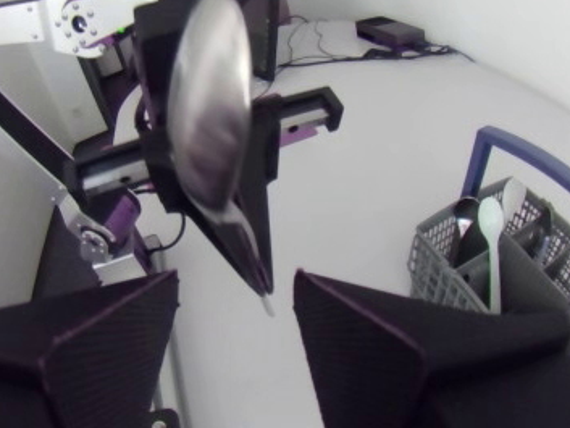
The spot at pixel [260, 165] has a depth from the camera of 176mm.
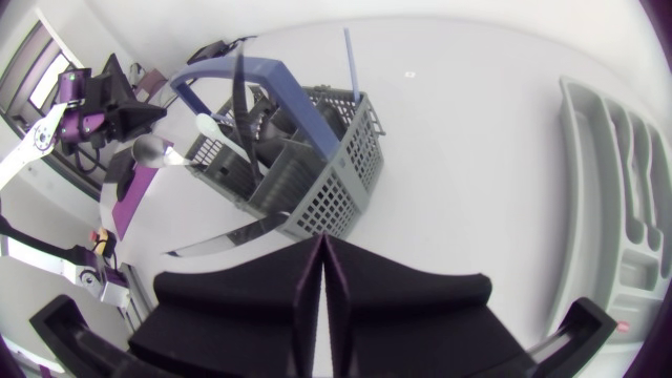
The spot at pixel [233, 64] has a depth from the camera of 143mm.
